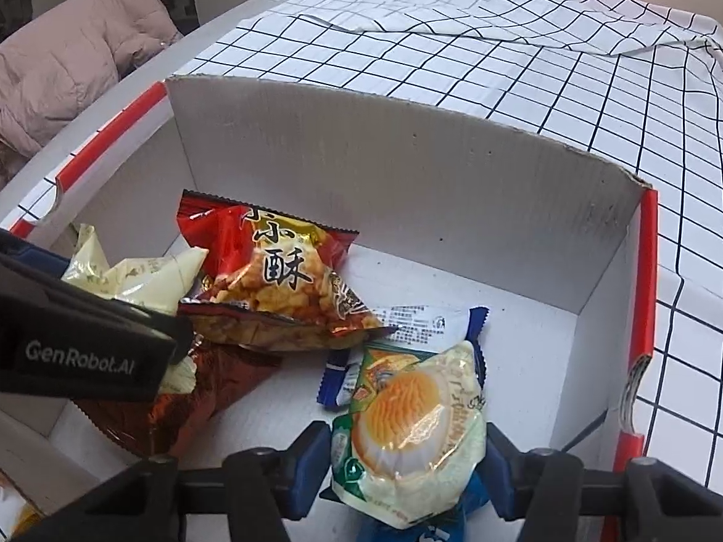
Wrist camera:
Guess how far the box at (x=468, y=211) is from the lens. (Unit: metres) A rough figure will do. 0.24 metres
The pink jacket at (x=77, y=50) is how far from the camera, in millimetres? 639 millimetres
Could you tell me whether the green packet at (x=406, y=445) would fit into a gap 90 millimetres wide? yes
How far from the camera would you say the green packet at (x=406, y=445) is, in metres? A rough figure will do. 0.12 metres
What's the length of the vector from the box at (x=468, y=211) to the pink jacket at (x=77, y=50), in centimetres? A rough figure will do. 97 centimetres
